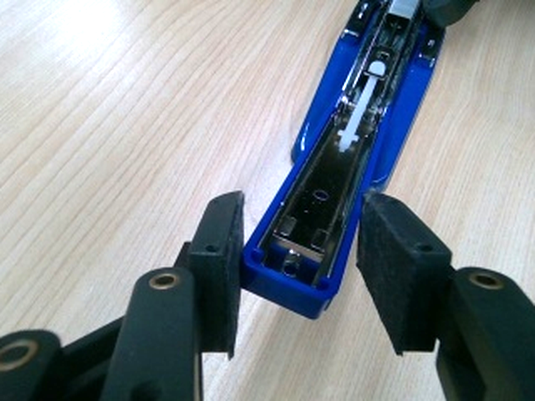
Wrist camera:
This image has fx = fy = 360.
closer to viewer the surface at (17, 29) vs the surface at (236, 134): the surface at (236, 134)
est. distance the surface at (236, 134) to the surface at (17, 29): 16.2 centimetres
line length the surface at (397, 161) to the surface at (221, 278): 13.7 centimetres
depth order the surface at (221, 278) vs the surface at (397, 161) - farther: the surface at (397, 161)
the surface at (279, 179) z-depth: 18.1 centimetres
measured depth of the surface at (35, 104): 20.0 centimetres
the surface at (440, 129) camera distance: 19.6 centimetres
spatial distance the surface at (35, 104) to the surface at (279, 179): 14.3 centimetres
